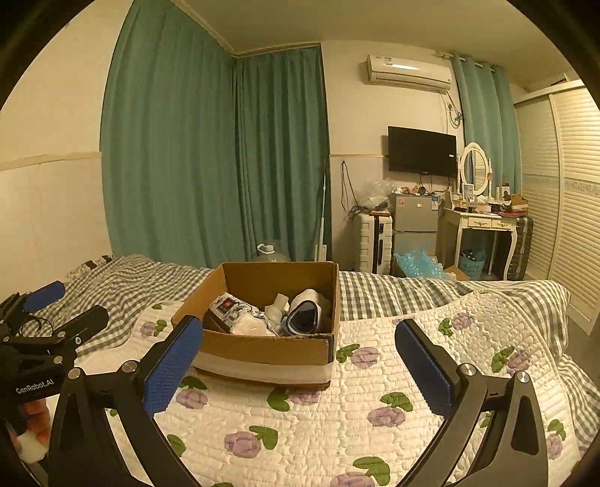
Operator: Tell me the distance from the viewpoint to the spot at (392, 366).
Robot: Roughly 0.292 meters.
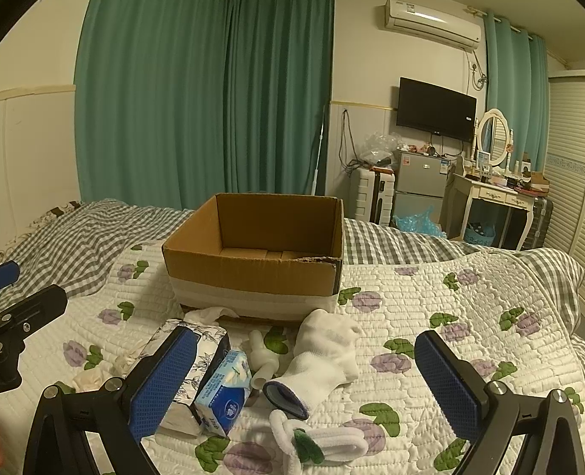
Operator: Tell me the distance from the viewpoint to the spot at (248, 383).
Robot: Roughly 0.217 meters.
